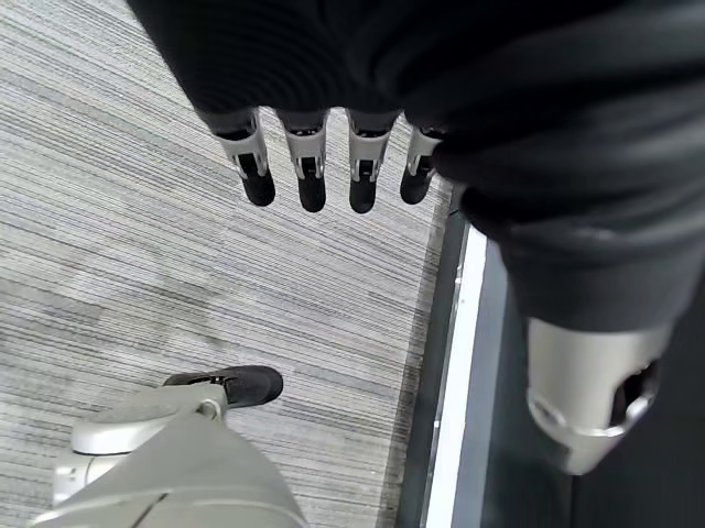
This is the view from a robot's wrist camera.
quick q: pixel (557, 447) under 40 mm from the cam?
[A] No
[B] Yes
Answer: [A] No
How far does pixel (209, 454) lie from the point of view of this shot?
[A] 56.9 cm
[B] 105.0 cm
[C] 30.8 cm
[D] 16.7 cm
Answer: [D] 16.7 cm
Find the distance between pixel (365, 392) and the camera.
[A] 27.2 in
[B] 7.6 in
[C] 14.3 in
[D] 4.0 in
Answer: [A] 27.2 in
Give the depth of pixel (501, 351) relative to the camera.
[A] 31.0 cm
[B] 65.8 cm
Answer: [B] 65.8 cm
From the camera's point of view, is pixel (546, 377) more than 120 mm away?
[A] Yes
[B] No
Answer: [B] No
